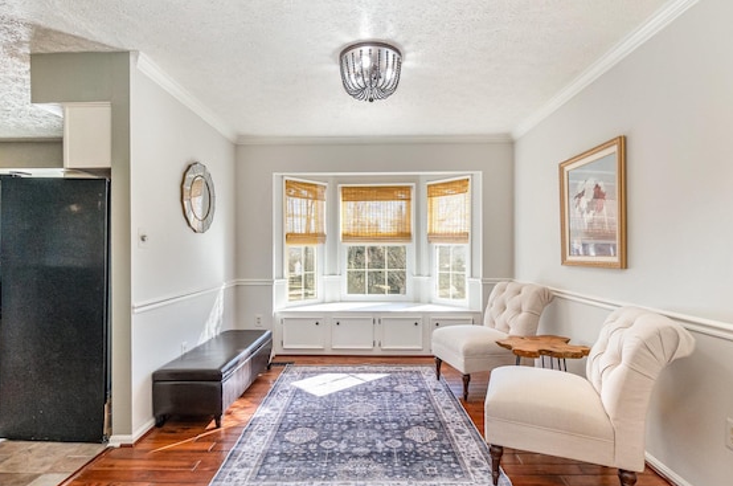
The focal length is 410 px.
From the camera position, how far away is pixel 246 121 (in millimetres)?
4109

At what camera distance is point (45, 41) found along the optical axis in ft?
8.44

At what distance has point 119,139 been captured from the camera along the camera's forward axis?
8.76ft

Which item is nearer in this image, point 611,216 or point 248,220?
point 611,216

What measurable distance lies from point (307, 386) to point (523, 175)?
3.02 metres

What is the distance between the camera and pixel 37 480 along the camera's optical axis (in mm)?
2230

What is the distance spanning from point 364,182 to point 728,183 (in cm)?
383

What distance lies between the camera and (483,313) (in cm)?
456

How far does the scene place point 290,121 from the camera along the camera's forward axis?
4.08 meters

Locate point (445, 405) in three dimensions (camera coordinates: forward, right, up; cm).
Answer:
(323, 62, -129)

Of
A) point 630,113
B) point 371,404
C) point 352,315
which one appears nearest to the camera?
point 630,113

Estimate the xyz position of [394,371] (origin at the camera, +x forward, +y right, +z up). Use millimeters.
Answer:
(4123, 289, -1297)

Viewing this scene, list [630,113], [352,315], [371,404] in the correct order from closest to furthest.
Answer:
[630,113] < [371,404] < [352,315]

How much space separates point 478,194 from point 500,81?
176cm

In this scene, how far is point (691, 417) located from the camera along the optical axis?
2.01m

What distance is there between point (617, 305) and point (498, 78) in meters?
1.80

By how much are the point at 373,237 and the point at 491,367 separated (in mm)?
2365

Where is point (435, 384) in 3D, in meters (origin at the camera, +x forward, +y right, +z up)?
(3.73, 0.64, -1.30)

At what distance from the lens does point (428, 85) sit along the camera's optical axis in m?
3.19

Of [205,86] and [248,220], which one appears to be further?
[248,220]

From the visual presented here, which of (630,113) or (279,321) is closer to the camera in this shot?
(630,113)

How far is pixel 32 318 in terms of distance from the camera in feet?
8.78

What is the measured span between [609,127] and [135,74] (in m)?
3.15
